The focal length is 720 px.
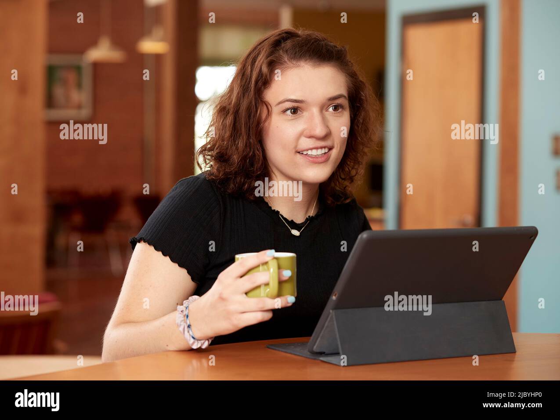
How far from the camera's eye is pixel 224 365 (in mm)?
1426

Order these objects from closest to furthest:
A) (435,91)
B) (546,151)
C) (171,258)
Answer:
1. (171,258)
2. (546,151)
3. (435,91)

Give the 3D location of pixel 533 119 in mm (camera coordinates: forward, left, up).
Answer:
(4433, -1554, 555)

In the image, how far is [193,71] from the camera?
7369 millimetres

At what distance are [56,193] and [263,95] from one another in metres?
9.46

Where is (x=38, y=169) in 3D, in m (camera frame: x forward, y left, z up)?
(4.77, 1.59, 0.27)

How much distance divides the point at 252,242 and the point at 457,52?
365 cm

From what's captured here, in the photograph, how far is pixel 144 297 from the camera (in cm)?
168

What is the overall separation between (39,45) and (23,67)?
0.17 meters

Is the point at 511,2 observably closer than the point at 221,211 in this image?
No

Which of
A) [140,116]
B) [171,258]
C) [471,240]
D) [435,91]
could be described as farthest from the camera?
[140,116]

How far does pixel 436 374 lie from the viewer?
4.45 ft

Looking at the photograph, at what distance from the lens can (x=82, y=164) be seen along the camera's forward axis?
12056 mm

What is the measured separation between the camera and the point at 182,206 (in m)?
1.83

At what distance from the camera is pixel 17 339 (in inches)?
98.1

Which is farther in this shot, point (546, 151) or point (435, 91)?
point (435, 91)

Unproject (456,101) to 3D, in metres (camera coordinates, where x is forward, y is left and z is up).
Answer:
(5.10, -1.24, 0.77)

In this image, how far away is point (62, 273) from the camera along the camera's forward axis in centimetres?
935

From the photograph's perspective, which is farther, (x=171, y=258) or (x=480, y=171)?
(x=480, y=171)

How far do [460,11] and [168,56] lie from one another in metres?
3.45

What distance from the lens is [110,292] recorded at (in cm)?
796

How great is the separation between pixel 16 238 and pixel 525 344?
3839 mm

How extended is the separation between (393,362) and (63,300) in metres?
6.47
